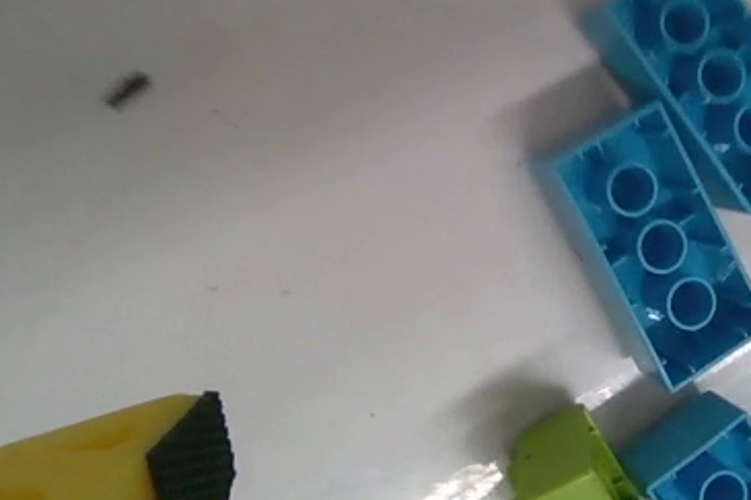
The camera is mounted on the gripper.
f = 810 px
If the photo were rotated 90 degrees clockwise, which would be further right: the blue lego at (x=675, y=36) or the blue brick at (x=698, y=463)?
the blue lego

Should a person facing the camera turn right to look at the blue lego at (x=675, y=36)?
no

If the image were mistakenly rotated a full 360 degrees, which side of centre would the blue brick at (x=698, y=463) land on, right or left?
right

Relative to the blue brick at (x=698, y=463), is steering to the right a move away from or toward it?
toward

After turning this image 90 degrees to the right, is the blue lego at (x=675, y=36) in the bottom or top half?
bottom

